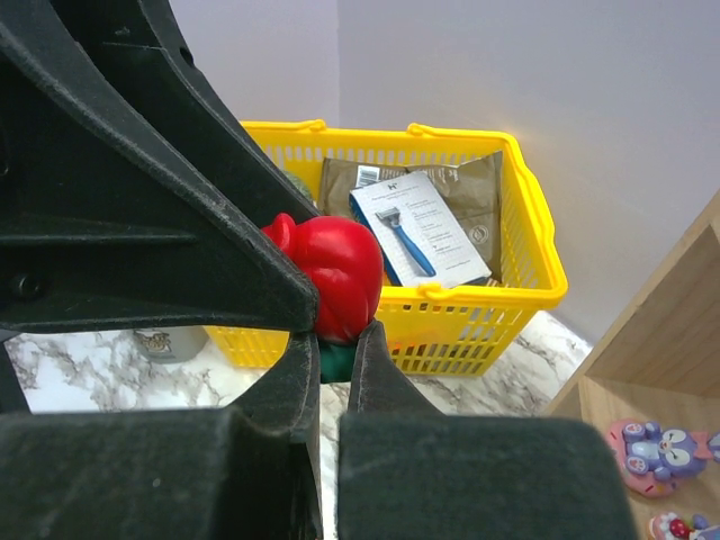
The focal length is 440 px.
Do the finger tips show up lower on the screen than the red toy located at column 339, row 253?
Yes.

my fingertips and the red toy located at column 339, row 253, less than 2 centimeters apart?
No.

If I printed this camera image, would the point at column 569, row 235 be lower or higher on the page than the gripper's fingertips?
Higher.

